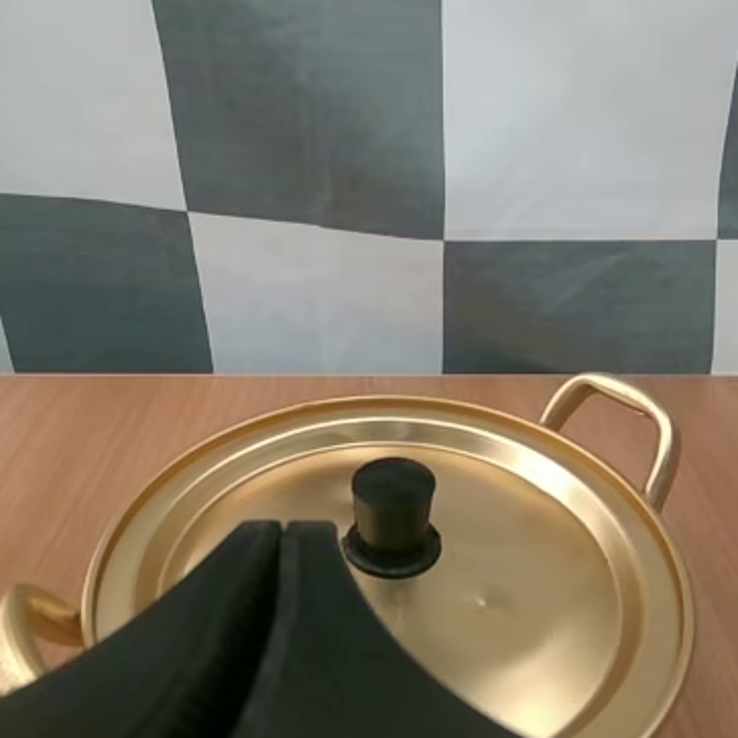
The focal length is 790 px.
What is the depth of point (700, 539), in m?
0.336
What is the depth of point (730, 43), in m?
0.413
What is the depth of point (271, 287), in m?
0.488
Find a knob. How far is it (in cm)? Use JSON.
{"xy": [393, 513], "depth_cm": 22.0}
